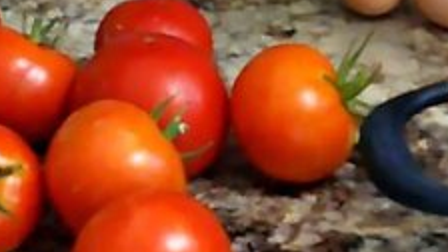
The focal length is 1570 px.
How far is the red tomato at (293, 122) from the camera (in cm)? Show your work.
Endpoints: (293, 42), (293, 183)
Actual span ~ 7.7 cm
Span in the image = 183 - 42 = 141 px
Depth = focal length * actual span / span in the image = 1570 * 7.7 / 141 = 85.7 cm
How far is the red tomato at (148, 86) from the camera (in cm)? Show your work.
Endpoints: (86, 62), (222, 142)
Actual span ~ 8.7 cm
Span in the image = sqrt((222 - 86)**2 + (142 - 62)**2) = 158 px
Depth = focal length * actual span / span in the image = 1570 * 8.7 / 158 = 86.4 cm
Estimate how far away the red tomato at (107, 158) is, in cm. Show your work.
Endpoints: (48, 197), (176, 147)
Actual span ~ 7.0 cm
Span in the image = sqrt((176 - 48)**2 + (197 - 147)**2) = 137 px
Depth = focal length * actual span / span in the image = 1570 * 7.0 / 137 = 80.2 cm
